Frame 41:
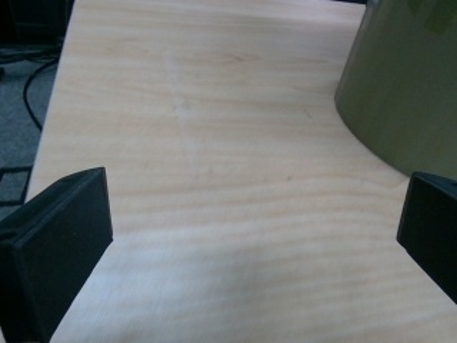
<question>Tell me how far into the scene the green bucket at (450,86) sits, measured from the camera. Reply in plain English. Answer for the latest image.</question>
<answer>Looks like 16.4 centimetres.</answer>
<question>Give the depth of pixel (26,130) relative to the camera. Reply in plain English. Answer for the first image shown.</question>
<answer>Roughly 103.6 centimetres.</answer>
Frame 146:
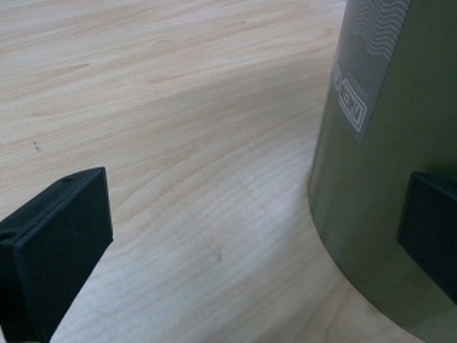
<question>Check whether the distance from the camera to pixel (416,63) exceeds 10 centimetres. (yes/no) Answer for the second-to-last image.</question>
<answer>yes</answer>
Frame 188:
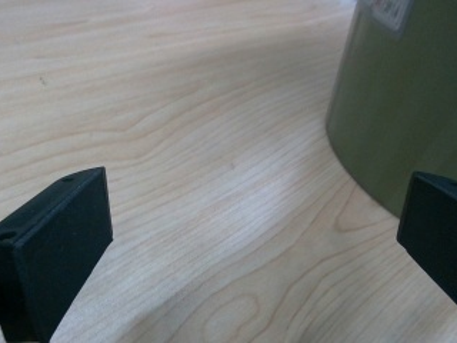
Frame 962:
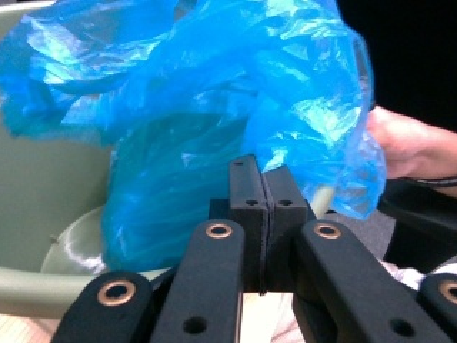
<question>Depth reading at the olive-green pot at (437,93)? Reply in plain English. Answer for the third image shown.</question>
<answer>It's roughly 11.6 centimetres from the lens.</answer>
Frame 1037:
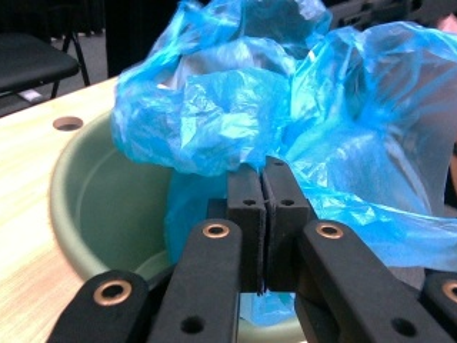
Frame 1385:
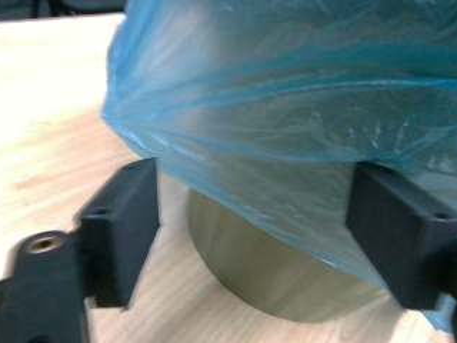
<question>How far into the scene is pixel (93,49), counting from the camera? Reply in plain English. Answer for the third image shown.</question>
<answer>Looks like 24.2 centimetres.</answer>
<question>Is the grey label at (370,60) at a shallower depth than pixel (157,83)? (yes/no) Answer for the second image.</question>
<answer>yes</answer>
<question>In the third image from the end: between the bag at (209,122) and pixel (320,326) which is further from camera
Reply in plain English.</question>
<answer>The bag at (209,122) is deeper.</answer>
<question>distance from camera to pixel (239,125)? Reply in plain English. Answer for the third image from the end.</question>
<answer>11.5 centimetres.</answer>
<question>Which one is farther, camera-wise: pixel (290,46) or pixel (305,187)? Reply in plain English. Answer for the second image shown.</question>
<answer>Farther: pixel (290,46)</answer>
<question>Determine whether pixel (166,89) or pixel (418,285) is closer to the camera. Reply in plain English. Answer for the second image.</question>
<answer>That would be pixel (418,285).</answer>
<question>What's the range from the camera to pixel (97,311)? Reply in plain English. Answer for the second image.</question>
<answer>It's 13.9 centimetres away.</answer>
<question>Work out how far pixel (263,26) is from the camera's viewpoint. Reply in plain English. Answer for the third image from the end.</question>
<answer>Looks like 11.7 centimetres.</answer>
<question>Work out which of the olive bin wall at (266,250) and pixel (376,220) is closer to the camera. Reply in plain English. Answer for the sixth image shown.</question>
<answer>Looks like pixel (376,220).</answer>
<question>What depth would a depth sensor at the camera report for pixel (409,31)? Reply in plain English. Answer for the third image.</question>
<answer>Somewhere near 11.8 centimetres.</answer>
